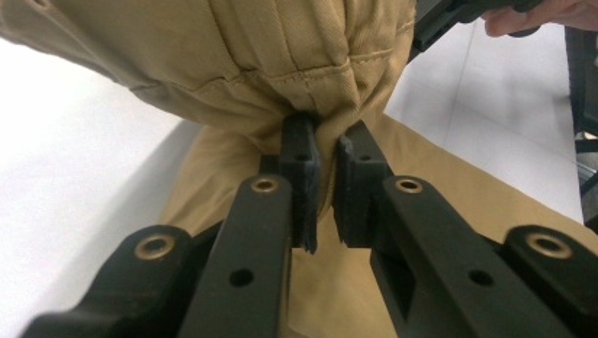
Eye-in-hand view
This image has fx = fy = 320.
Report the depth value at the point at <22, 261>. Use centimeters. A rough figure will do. 14 centimeters
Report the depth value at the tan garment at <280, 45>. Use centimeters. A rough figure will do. 8 centimeters
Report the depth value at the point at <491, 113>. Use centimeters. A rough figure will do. 26 centimeters
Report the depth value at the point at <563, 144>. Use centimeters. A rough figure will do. 26 centimeters
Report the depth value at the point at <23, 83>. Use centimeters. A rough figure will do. 18 centimeters
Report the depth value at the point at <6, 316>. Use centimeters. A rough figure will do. 13 centimeters
